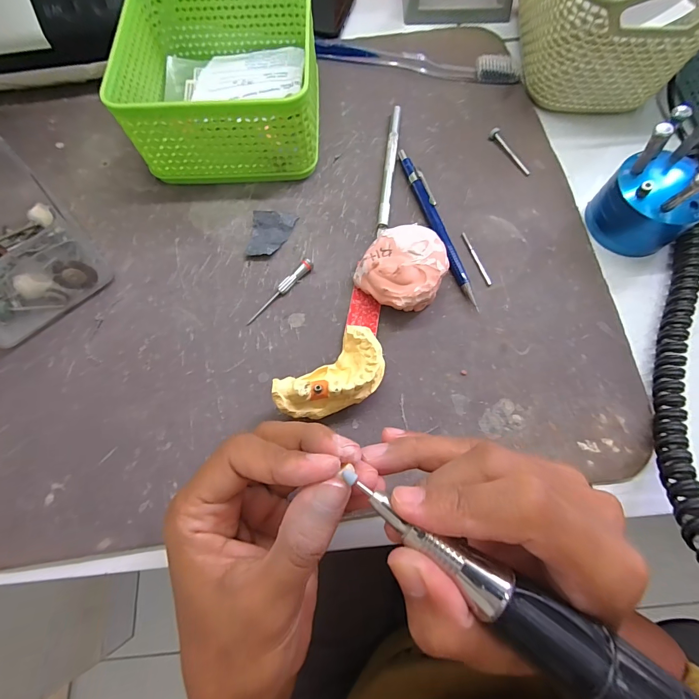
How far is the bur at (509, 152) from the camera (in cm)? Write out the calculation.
Edge pixels: (491, 130), (525, 176)
True size: about 4.4 cm
Apparent size = sqrt((525 - 491)^2 + (176 - 130)^2) = 57 px
Focal length: about 360 px
Distance = focal length * true size / apparent size = 360 * 4.4 / 57 = 27.8 cm
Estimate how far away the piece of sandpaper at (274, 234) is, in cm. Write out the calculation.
Edge pixels: (252, 219), (297, 219)
True size: about 3.3 cm
Apparent size = 297 - 252 = 45 px
Distance = focal length * true size / apparent size = 360 * 3.3 / 45 = 26.4 cm
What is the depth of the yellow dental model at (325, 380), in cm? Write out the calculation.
Edge pixels: (281, 413), (379, 342)
True size: about 7.1 cm
Apparent size = sqrt((379 - 281)^2 + (413 - 342)^2) = 121 px
Distance = focal length * true size / apparent size = 360 * 7.1 / 121 = 21.1 cm
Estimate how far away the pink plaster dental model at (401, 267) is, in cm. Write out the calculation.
Edge pixels: (430, 228), (379, 304)
True size: about 5.9 cm
Apparent size = sqrt((430 - 379)^2 + (304 - 228)^2) = 92 px
Distance = focal length * true size / apparent size = 360 * 5.9 / 92 = 23.1 cm
